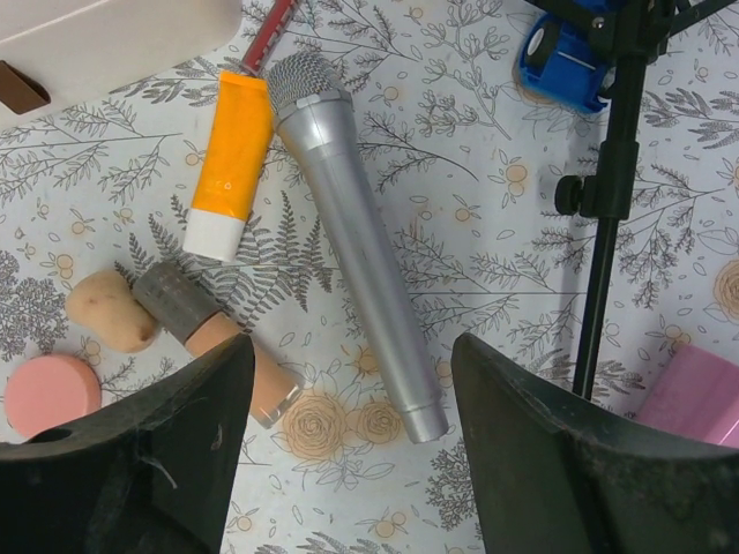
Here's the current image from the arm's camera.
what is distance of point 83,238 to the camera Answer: 32.1 centimeters from the camera.
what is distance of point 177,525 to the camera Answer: 8.4 centimeters from the camera.
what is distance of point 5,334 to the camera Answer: 32.0 centimeters from the camera.
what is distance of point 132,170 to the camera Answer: 32.2 centimeters from the camera.
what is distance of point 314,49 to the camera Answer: 32.2 centimeters from the camera.
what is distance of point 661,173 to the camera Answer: 31.3 centimeters from the camera.
